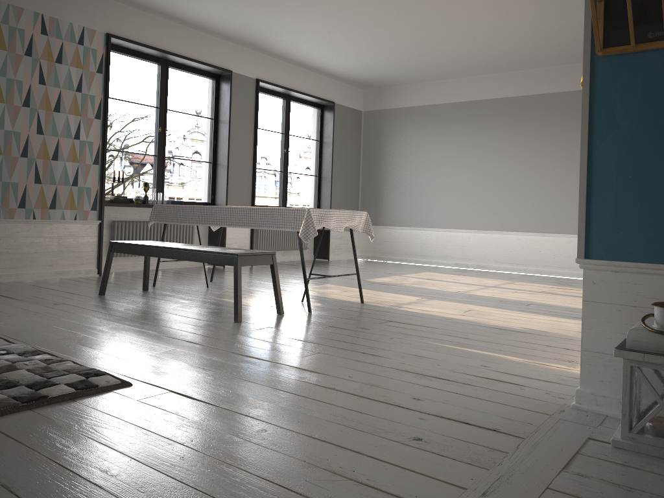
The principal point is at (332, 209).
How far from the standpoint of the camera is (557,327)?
160 inches

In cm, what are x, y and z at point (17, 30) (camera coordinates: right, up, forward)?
(-300, 171, 547)

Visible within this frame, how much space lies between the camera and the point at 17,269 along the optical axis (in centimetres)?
551

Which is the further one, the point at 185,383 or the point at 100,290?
the point at 100,290

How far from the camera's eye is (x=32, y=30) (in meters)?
5.58

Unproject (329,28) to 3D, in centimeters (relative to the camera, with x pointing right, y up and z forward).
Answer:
(-3, 219, 692)

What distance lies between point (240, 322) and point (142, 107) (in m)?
41.5

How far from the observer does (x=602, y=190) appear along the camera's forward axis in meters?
2.27

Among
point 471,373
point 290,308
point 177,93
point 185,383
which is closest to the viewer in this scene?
point 185,383

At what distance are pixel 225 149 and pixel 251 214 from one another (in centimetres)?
322

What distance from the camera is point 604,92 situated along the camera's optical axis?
2.27 m

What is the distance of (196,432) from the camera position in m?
1.89

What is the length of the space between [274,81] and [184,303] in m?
4.65

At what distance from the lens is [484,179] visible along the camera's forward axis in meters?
8.83

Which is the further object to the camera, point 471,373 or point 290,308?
point 290,308

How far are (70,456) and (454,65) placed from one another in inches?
304

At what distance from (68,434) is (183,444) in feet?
1.26

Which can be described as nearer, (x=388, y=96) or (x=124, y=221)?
(x=124, y=221)

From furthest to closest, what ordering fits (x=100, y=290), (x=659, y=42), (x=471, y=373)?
(x=100, y=290), (x=471, y=373), (x=659, y=42)

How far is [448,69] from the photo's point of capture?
8.59 meters

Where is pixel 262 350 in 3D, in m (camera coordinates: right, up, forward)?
(-0.37, -0.75, 3.07)

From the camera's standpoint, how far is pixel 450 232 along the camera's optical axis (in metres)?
9.13

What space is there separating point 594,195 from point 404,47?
225 inches
